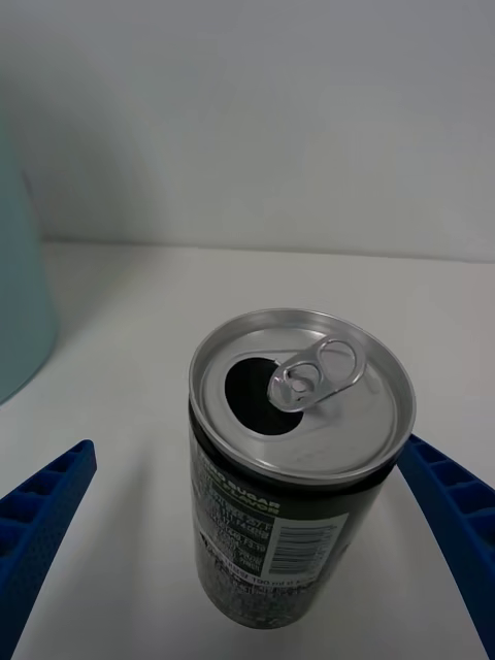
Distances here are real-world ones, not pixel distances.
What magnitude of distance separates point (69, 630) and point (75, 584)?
14 mm

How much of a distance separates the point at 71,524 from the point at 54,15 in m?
0.288

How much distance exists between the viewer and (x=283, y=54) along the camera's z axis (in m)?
0.258

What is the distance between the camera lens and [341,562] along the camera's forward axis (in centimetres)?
15.9

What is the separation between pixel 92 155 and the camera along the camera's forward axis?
298mm

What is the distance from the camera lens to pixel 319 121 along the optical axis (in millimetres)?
283

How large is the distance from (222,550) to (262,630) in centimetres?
5.5

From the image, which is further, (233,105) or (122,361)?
(233,105)

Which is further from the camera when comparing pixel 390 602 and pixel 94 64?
pixel 94 64

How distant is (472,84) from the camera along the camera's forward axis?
0.266 meters

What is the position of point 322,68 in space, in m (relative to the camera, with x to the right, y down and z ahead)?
(0.052, -0.173, 0.262)

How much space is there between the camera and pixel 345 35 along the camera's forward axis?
251mm

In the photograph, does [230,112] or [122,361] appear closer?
[122,361]

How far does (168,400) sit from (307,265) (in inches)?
6.89

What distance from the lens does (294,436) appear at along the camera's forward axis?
85 mm

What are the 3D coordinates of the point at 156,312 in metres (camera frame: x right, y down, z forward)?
(-0.059, -0.014, 0.274)

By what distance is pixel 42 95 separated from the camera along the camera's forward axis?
27.2 cm

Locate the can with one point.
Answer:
[297,464]
